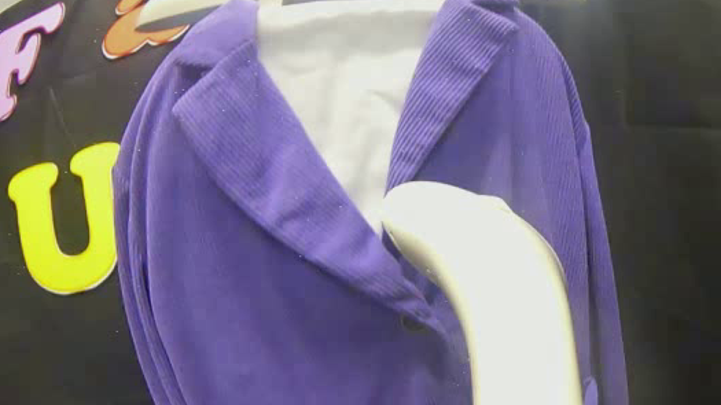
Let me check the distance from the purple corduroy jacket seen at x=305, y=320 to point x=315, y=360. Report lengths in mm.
35 mm

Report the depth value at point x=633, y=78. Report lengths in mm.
695 mm

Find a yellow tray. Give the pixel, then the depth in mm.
This photo doesn't show any yellow tray.

